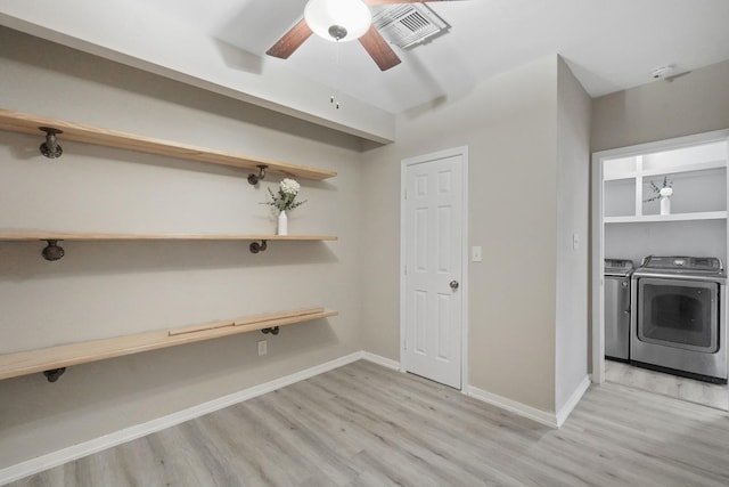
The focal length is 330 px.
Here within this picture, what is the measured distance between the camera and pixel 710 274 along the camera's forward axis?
321 cm

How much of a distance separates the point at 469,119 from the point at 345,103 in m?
1.12

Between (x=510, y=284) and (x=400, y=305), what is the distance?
1.18 metres

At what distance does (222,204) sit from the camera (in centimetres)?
266

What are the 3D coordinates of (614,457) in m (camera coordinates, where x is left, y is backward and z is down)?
(-1.52, -1.99, 1.31)

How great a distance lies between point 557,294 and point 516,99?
1.52 metres

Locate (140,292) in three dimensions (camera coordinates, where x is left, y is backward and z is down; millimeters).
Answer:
(1550, -2266, 339)

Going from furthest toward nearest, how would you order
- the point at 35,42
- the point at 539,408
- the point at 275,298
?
the point at 275,298 → the point at 539,408 → the point at 35,42

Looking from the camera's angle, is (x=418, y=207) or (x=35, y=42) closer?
(x=35, y=42)

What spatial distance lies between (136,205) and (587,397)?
3845mm

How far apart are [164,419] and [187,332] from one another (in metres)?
0.65

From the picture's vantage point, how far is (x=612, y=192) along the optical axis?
423 centimetres

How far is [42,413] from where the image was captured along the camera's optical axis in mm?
1921

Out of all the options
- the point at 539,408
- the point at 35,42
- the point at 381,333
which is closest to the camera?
the point at 35,42

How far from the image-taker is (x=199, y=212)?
254 cm

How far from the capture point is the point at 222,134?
2.65m

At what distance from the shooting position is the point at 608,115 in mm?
2975

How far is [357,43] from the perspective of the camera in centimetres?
229

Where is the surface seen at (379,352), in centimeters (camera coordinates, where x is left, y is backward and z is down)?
(-17, -359, 120)

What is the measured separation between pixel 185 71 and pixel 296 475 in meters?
2.55

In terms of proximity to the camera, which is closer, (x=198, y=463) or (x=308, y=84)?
(x=198, y=463)

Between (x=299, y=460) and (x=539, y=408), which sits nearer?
(x=299, y=460)

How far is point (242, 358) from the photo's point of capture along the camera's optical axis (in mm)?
2771
